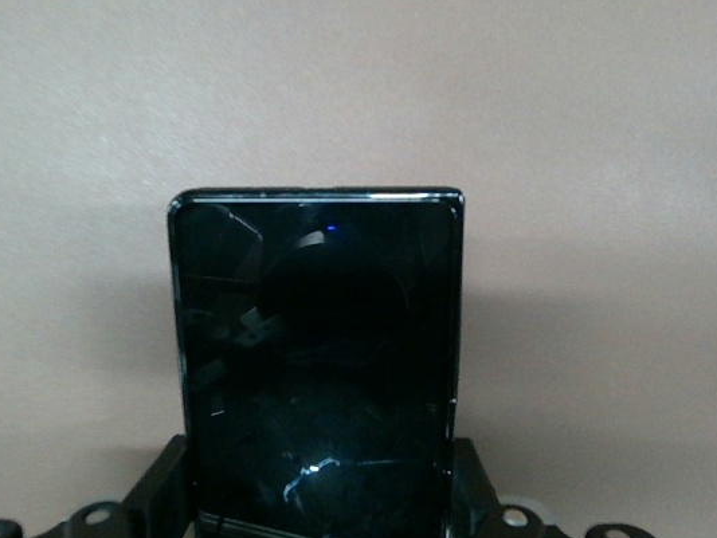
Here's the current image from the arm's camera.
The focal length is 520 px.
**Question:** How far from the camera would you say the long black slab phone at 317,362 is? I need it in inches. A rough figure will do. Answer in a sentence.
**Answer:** From the lens, the long black slab phone at 317,362 is about 5 in away.

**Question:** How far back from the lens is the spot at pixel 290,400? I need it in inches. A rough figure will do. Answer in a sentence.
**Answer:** The camera depth at the spot at pixel 290,400 is 5 in.

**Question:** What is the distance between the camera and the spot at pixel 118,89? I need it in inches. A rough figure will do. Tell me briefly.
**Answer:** The depth of the spot at pixel 118,89 is 6 in.

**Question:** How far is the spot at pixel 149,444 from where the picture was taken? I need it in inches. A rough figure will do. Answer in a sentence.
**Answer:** Along the camera's viewing axis, the spot at pixel 149,444 is 7 in out.

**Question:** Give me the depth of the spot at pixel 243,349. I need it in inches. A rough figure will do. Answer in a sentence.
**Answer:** From where the picture was taken, the spot at pixel 243,349 is about 5 in away.

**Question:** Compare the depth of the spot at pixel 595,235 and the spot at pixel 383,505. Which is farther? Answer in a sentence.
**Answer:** In this photo, of the spot at pixel 595,235 and the spot at pixel 383,505, the more distant one is the spot at pixel 595,235.

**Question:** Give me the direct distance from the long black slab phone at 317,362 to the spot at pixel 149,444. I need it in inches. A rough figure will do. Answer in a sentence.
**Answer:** In the real scene, the long black slab phone at 317,362 and the spot at pixel 149,444 are separated by 3 in, point to point.

